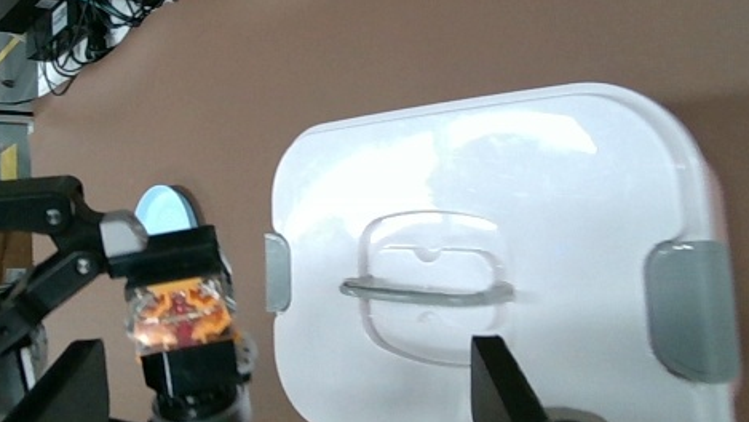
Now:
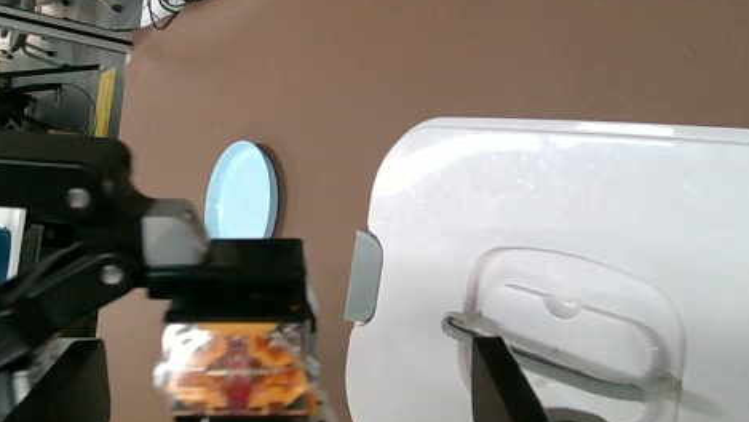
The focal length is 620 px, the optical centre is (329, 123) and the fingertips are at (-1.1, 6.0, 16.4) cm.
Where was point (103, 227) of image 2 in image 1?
[72, 235]
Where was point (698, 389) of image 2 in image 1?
[524, 287]
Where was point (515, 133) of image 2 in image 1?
[375, 125]
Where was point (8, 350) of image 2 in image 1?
[17, 331]
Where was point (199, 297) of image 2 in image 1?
[146, 271]
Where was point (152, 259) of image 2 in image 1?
[110, 251]
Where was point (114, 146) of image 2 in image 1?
[68, 180]
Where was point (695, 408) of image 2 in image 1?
[524, 301]
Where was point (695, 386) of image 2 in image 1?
[522, 285]
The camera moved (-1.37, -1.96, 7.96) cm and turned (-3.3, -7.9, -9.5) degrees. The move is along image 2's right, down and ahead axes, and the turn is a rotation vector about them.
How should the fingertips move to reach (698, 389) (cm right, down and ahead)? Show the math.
In image 1: (524, 287)
Lens distortion: small
Corrected for the turn = (524, 287) rotated by (3.3, 7.9, 9.5) degrees = (590, 295)
Shift in x = 590 - 698 = -108 px
Pixels from centre = 590 - 329 = 261 px
Depth = (focal length * move right - pixels from centre * move ahead) / shift = (620 * (-1.37) - 261 * 7.96) / (-108) = (-849.4 - 2077.56) / (-108) = -2926.96 / (-108) = 27.1 cm
Right of the camera ≈ 16.3 cm
Down from the camera ≈ 11.7 cm
Offset = (right, down, depth) - fingertips = (16.3, 11.7, 27.1) - (-1.1, 6.0, 16.4) = (17.4, 5.7, 10.7) cm
Would the fingertips close on that exact spot? no
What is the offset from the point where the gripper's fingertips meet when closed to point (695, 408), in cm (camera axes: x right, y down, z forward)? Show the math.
In image 1: (524, 301)
Lens distortion: small
Corrected for the turn = (524, 301) rotated by (3.3, 7.9, 9.5) degrees = (587, 309)
Shift in x = 587 - 695 = -108 px
Pixels from centre = 587 - 329 = 258 px
Depth = (focal length * move right - pixels from centre * move ahead) / shift = (620 * (-1.37) - 258 * 7.96) / (-108) = (-849.4 - 2053.68) / (-108) = -2903.08 / (-108) = 26.9 cm
Right of the camera ≈ 16.1 cm
Down from the camera ≈ 12.5 cm
Offset = (right, down, depth) - fingertips = (16.1, 12.5, 26.9) - (-1.1, 6.0, 16.4) = (17.2, 6.5, 10.5) cm
Would the fingertips close on that exact spot? no
